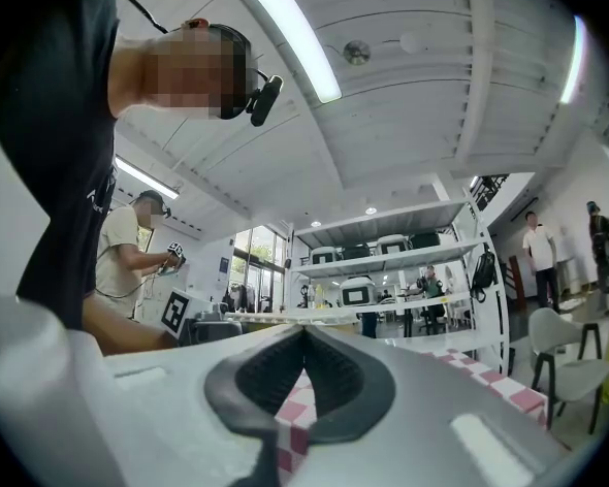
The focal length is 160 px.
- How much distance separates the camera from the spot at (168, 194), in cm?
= 165.9
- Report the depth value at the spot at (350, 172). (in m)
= 1.939
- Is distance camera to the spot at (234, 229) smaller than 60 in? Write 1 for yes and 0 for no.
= 0
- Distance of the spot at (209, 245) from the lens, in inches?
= 144.6
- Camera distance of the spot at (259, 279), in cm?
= 533.0
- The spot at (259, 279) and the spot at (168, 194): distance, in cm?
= 415.0
